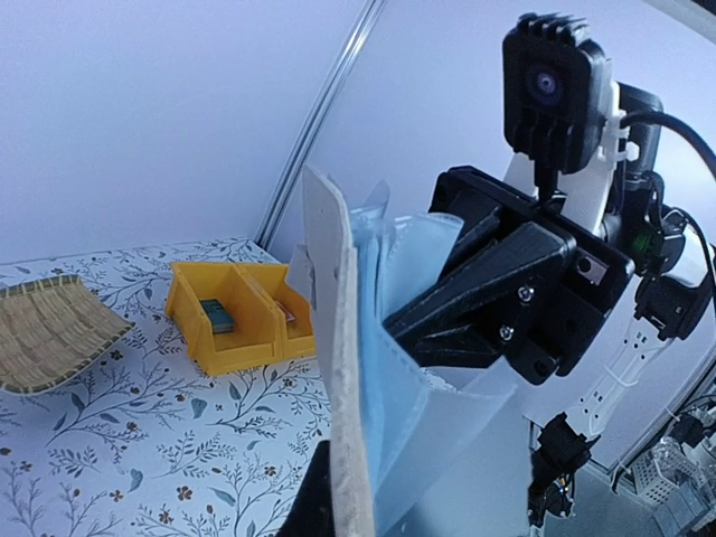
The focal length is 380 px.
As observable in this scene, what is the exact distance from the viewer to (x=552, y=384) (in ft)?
2.31

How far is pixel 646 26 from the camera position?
510 millimetres

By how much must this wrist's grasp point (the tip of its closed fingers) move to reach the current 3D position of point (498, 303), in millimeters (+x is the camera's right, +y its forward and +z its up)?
(58, 54, 35)

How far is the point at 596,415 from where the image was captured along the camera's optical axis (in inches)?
17.37

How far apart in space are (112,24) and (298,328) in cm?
56.8

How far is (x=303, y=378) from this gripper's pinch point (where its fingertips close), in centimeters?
48.2

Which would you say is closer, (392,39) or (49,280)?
(49,280)

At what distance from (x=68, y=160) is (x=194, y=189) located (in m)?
0.28

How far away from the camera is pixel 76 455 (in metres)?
0.27

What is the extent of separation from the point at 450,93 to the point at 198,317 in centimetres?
63.9

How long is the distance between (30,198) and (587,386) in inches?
41.16

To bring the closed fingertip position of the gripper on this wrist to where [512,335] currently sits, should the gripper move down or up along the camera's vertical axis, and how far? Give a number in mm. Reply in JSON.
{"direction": "up", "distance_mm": 22}

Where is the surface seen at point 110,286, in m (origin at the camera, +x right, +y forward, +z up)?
(-0.374, 0.502, -0.037)

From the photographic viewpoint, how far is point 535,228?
0.14 metres

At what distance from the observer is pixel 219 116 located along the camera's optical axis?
25.15 inches

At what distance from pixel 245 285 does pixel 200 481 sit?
1.007 feet

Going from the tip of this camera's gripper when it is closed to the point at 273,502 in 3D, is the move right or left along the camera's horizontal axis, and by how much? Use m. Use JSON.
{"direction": "left", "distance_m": 0.085}

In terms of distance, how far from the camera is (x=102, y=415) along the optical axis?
32.2 centimetres

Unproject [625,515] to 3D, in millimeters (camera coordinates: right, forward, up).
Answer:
(550, 518, -511)

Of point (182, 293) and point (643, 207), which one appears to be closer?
point (643, 207)

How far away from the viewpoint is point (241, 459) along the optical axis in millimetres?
371

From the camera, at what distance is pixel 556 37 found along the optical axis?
3.72 inches

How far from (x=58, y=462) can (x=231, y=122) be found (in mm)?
623

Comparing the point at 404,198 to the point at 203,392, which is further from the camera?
the point at 404,198

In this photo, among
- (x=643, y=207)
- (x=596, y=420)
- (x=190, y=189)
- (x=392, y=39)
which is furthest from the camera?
(x=392, y=39)

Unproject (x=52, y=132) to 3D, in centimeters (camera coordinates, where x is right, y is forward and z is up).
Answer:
(-41.4, 38.7, 17.9)

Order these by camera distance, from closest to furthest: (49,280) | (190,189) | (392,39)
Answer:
(49,280) → (190,189) → (392,39)
